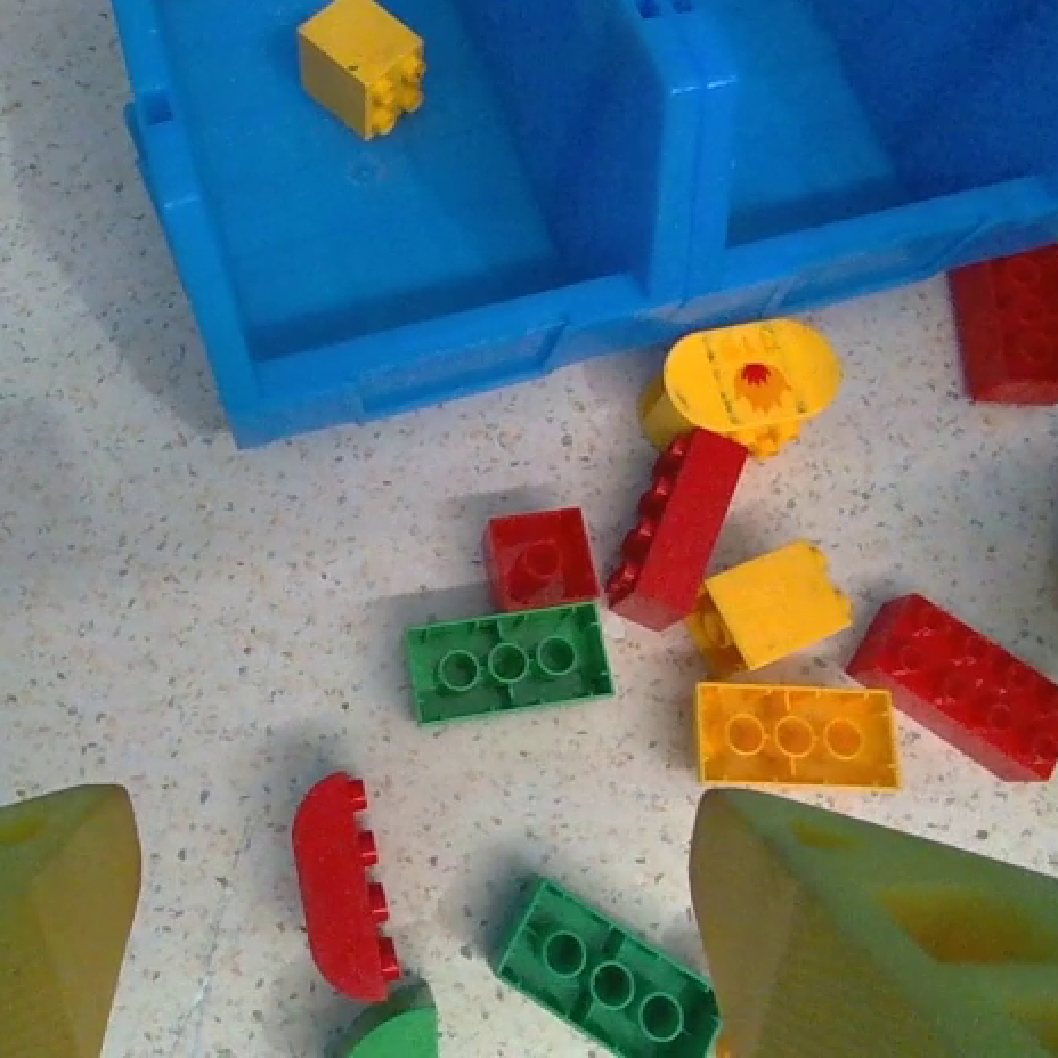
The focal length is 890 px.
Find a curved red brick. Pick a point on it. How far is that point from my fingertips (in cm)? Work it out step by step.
Where the fingertips would meet: at (410, 835), depth ≈ 9.3 cm
Curved red brick: at (345, 883), depth ≈ 25.5 cm
Forward = object depth − fingertip depth = 25.5 − 9.3 = 16.2 cm
Right of the fingertips ≈ -1.7 cm
Down from the fingertips ≈ 7.3 cm
Total distance = √(forward² + right² + down²) = √(16.2² + (-1.7)² + 7.3²) = 17.8 cm
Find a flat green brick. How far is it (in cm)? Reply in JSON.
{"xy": [509, 660], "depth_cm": 29.3}
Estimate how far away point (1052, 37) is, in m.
0.294
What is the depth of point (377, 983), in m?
0.247
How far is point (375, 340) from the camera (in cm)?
28.1
